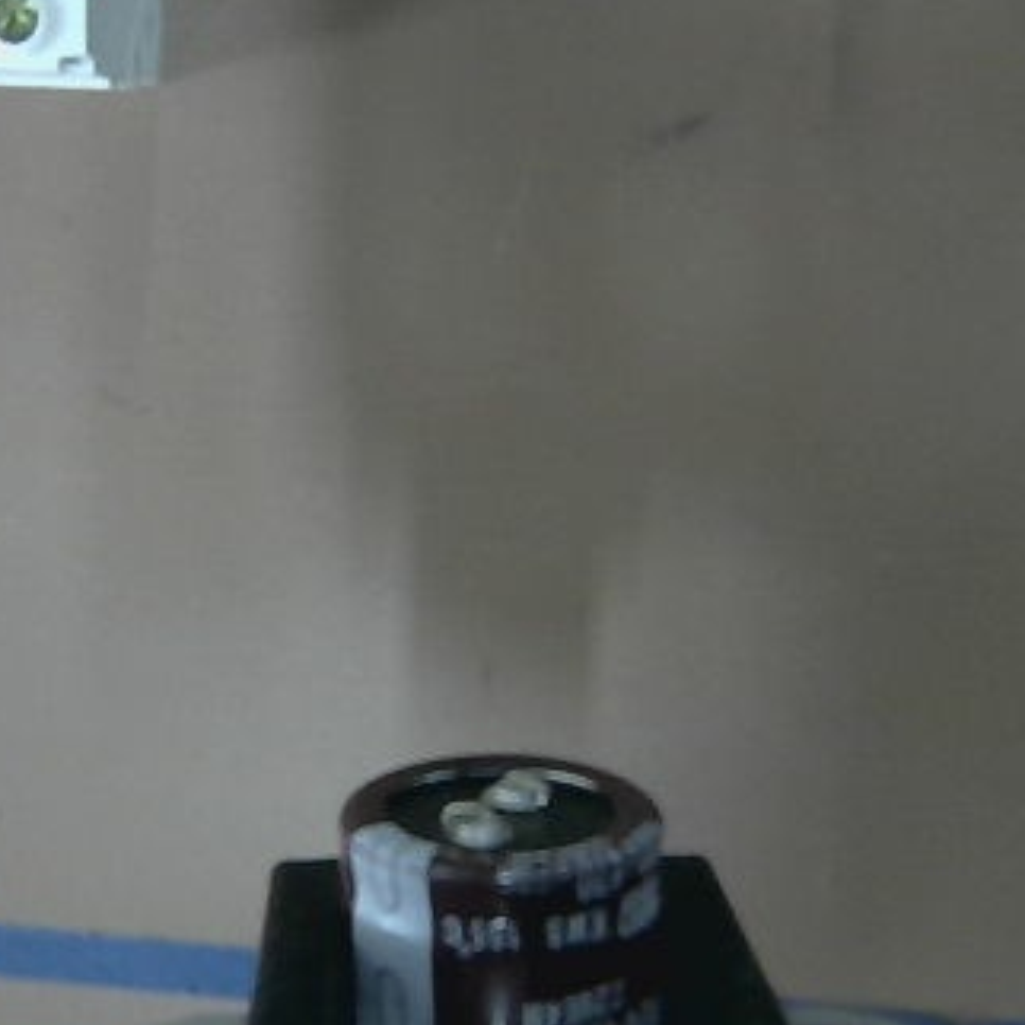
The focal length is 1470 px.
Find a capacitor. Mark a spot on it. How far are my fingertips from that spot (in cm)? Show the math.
Where the fingertips would meet: at (485, 950), depth ≈ 16.0 cm
Capacitor: at (501, 876), depth ≈ 12.7 cm
Ahead = object depth - fingertip depth = 12.7 - 16.0 = -3.3 cm
Right of the fingertips ≈ -0.1 cm
Down from the fingertips ≈ -1.9 cm
Straight-line distance = sqrt(ahead^2 + right^2 + down^2) = sqrt((-3.3)^2 + (-0.1)^2 + (-1.9)^2) = 3.8 cm
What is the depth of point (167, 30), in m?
0.231
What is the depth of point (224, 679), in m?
0.245
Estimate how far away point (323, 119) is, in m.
0.231
